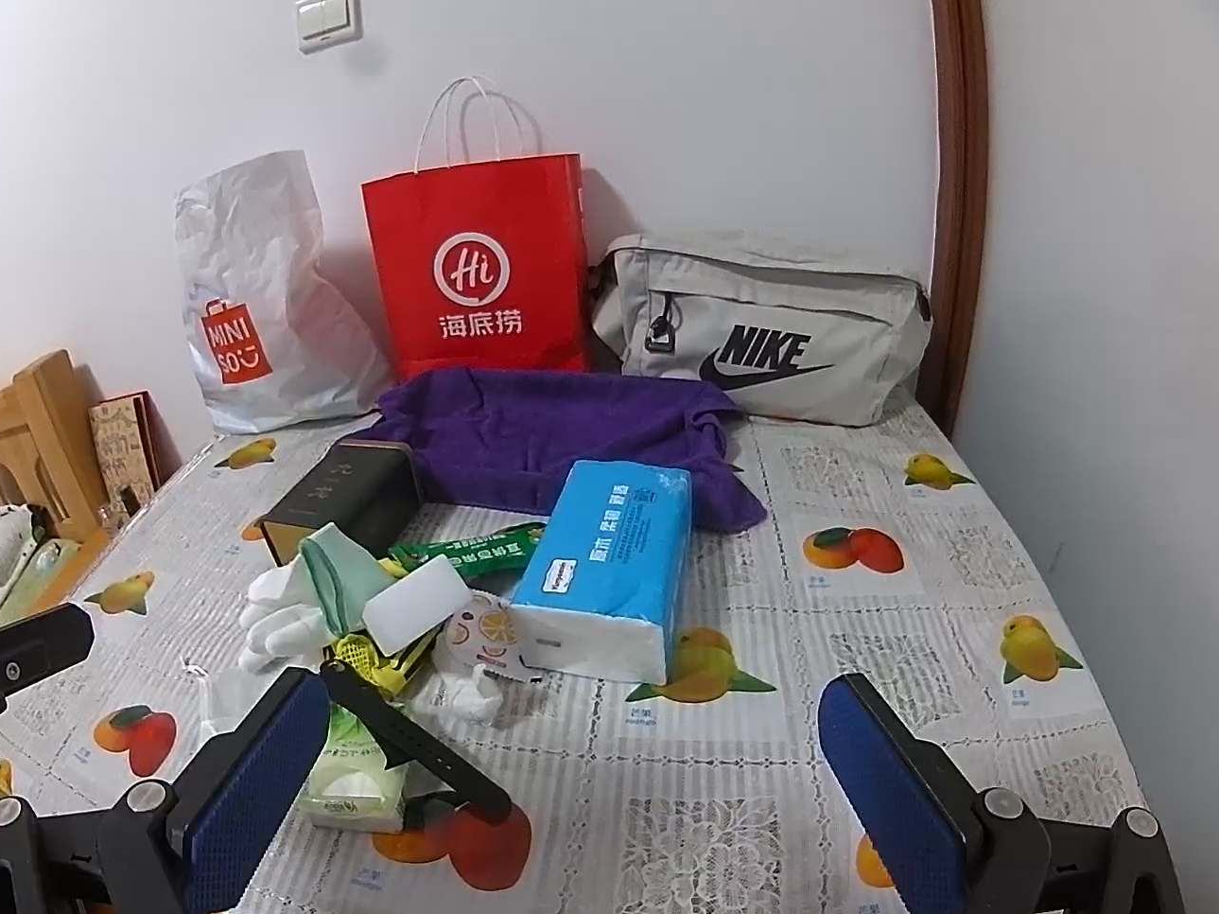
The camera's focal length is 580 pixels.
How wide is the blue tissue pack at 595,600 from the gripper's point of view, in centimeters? ~8.8cm
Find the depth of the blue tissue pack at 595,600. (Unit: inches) ~12.5in
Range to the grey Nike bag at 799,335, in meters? ~0.543m
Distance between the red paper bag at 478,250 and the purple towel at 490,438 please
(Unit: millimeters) ~208mm
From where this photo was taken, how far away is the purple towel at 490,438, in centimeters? ~57.8cm
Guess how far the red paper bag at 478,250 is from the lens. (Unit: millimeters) ~578mm
